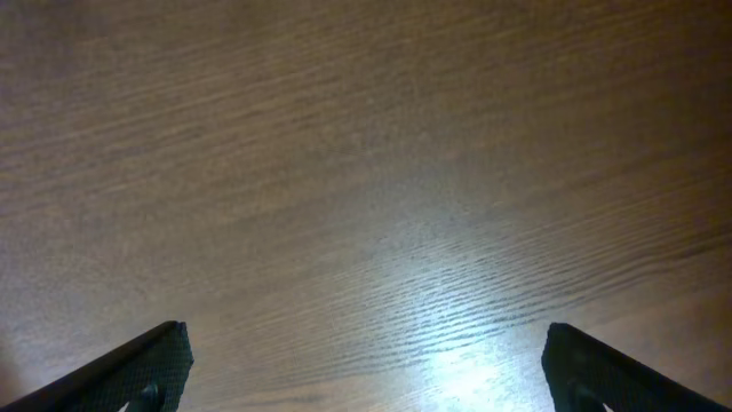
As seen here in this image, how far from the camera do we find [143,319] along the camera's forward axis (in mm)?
215

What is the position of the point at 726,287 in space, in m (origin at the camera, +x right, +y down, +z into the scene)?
(0.284, 0.065, 0.287)

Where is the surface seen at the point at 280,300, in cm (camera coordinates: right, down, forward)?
(-5.0, 5.9, 22.8)

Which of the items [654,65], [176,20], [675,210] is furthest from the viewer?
[675,210]

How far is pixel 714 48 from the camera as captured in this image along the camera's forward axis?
235 millimetres

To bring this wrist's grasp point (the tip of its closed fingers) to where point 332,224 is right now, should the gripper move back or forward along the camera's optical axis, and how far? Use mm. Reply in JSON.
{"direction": "forward", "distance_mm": 127}

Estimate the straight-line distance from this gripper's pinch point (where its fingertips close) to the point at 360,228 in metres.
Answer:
0.13

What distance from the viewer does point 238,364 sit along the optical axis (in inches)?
9.18

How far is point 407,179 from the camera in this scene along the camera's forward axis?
22.2 centimetres

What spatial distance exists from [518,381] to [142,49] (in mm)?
321

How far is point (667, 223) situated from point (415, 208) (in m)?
0.19

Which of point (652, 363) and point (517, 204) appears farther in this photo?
point (652, 363)

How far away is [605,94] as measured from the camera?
23.1 centimetres

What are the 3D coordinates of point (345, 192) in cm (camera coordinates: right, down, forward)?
(-1.0, -0.7, 21.8)

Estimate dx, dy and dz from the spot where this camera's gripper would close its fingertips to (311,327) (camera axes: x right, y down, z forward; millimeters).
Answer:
(-32, 43, 141)

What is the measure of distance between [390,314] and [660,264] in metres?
0.20

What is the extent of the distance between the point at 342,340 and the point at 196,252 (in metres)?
0.11

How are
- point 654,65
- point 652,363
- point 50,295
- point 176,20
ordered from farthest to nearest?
point 652,363 → point 654,65 → point 50,295 → point 176,20

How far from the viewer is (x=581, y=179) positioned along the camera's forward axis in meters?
0.24

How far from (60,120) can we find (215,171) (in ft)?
0.25

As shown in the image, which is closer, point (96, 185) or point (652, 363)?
point (96, 185)

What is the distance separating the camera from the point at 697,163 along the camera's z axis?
25.5 cm

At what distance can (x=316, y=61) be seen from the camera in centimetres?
19.7

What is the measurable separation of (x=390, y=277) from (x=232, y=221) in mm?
102

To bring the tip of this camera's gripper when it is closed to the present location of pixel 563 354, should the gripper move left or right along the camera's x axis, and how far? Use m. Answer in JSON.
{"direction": "right", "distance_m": 0.047}

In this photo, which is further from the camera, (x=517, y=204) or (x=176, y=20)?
(x=517, y=204)

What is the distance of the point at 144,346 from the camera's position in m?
0.08
